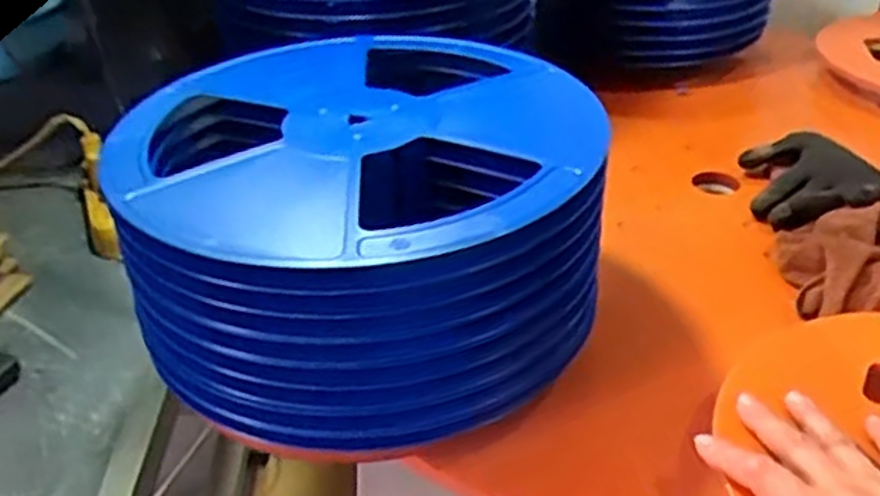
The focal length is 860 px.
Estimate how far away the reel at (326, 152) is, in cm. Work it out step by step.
Endpoints: (99, 168), (609, 136)
Physical span ≈ 32.8 cm
Span in the image = √((609 - 99)² + (168 - 136)²) = 511 px
Distance = focal length · physical span / span in the image = 860 · 32.8 / 511 = 55.2 cm
